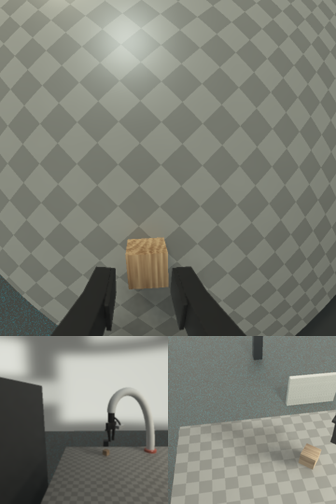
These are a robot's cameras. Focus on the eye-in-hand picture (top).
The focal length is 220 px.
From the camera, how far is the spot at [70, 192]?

That's 208mm.

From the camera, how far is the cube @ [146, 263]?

That's 185mm.

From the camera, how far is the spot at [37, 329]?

That's 1116mm.

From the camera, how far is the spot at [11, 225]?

That's 201mm.

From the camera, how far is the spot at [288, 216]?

That's 241mm.

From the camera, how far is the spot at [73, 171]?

That's 207mm.

